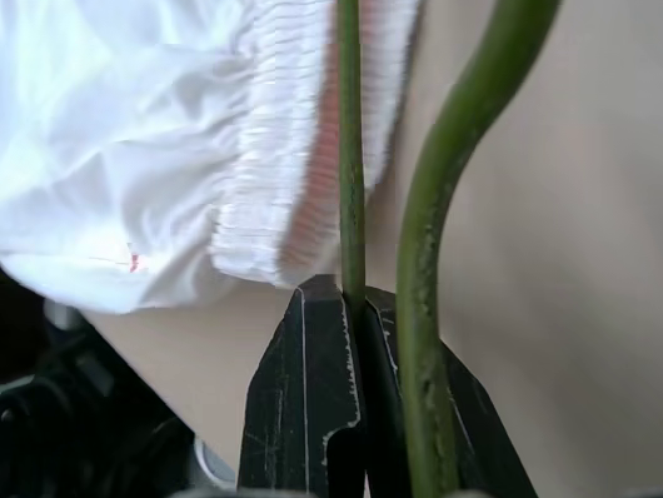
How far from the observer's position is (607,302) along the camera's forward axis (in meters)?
0.107

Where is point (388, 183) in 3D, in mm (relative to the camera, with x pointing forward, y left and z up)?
(127, -14, 17)

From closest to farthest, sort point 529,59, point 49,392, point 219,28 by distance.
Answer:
point 529,59, point 219,28, point 49,392

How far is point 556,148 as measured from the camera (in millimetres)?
109

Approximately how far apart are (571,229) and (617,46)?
37 mm

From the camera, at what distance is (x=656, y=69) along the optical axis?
0.325 feet

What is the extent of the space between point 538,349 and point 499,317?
11mm

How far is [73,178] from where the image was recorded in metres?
0.175

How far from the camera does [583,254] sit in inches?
4.26

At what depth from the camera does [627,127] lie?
0.336 feet

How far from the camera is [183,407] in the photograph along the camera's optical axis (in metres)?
0.183

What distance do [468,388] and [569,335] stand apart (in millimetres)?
58

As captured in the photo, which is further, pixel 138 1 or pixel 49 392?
pixel 49 392

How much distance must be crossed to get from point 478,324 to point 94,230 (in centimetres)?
13.2

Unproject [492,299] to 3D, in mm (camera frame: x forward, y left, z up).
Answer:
(117, -38, -12)

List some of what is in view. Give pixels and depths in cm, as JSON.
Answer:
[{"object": "elastic waistband", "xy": [277, 150], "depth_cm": 12.5}]

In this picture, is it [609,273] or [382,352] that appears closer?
[382,352]

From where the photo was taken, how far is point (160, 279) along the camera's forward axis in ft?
0.472
